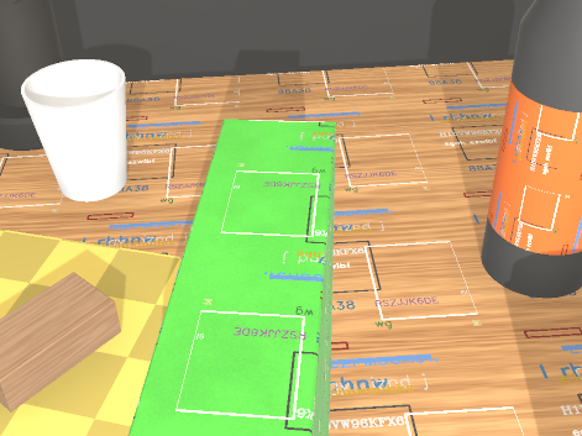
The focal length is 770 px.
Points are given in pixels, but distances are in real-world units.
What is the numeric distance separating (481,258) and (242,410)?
1.281 feet

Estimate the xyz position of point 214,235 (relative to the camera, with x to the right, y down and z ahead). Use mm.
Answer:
(-29, 7, 289)

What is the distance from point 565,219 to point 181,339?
336 millimetres

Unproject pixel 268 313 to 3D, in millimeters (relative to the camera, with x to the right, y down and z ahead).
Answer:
(-7, 32, 257)

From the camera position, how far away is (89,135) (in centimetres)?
59.9

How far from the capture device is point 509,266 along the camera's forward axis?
1.791ft

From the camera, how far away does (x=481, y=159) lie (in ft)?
2.250

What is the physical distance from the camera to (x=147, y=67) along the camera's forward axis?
89.1 cm

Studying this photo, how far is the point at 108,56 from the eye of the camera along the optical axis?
87.8 centimetres

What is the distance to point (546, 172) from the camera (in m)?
0.488

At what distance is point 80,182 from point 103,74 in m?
0.094

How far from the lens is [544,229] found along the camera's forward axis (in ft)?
1.684

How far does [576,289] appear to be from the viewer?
554 millimetres

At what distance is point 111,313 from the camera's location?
511 mm

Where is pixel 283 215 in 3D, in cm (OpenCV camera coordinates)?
(-0.3, -0.1, 29.8)
